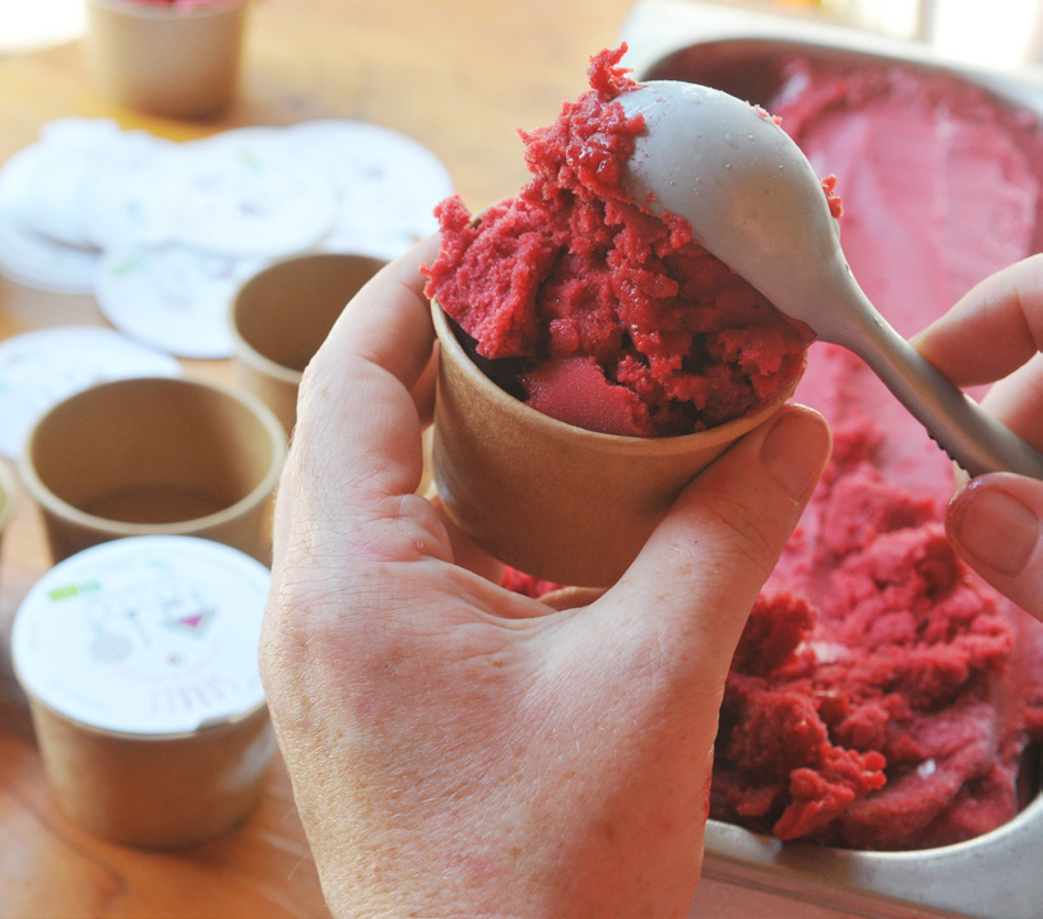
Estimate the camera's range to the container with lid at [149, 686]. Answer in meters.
0.399 m, roughly.
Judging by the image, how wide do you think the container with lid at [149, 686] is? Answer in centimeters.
Close to 8.2 cm.
